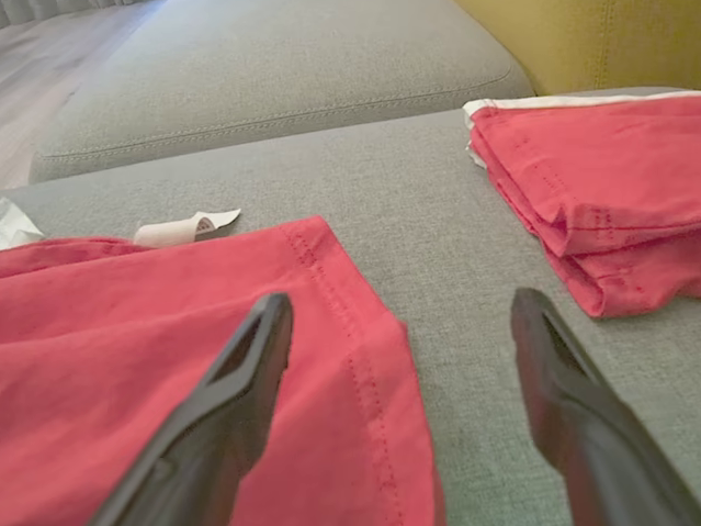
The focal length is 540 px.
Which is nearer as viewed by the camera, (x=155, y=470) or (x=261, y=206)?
(x=155, y=470)

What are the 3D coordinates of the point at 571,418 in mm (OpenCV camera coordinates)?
(32, 22, 75)

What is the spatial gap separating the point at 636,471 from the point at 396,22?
69.8cm

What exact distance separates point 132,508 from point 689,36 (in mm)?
586

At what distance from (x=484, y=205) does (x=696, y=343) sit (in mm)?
119

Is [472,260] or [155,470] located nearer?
[155,470]

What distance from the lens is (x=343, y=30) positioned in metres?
0.656

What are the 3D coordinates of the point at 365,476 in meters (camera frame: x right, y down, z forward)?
(0.004, 0.056, 0.142)

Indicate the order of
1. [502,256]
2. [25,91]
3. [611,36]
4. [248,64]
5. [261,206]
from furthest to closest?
[25,91]
[248,64]
[611,36]
[261,206]
[502,256]

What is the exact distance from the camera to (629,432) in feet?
0.229

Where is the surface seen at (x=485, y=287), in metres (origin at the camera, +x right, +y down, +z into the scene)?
(0.056, 0.010, 0.221)

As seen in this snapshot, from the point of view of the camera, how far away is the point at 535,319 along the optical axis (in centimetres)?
9.3

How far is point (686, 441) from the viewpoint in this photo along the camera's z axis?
0.157 m

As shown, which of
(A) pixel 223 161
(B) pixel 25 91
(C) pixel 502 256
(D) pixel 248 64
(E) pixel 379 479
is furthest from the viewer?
(B) pixel 25 91

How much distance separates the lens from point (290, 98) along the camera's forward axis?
22.02 inches

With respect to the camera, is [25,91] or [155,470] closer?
[155,470]

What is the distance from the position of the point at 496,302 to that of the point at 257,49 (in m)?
0.527

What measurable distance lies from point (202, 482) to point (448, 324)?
147 millimetres

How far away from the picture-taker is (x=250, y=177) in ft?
1.111

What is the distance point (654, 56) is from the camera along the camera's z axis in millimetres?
491

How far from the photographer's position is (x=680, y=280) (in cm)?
19.3

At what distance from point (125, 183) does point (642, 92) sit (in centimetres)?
39.5

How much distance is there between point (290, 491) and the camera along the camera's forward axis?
0.139m
